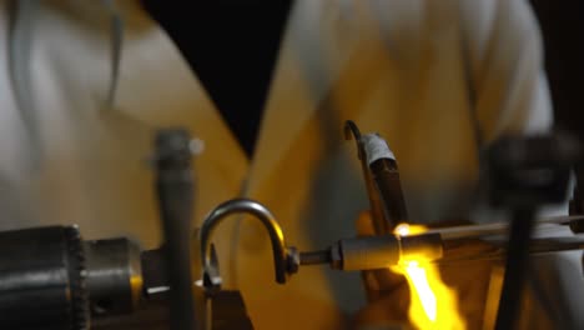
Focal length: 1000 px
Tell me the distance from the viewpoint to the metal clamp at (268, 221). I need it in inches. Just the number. 23.6
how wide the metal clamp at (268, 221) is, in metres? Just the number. 0.060
